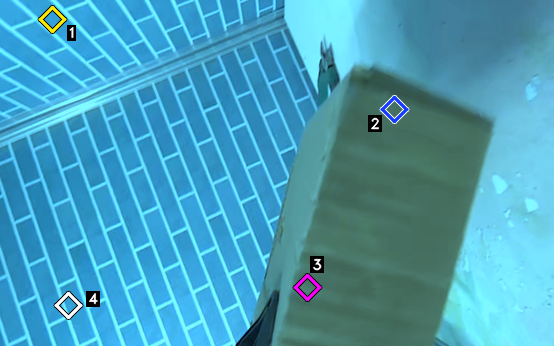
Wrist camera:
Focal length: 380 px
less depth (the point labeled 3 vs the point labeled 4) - the point labeled 3
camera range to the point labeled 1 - 656 millimetres
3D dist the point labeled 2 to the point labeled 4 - 911 millimetres
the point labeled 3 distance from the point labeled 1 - 703 millimetres
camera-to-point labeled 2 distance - 117 millimetres
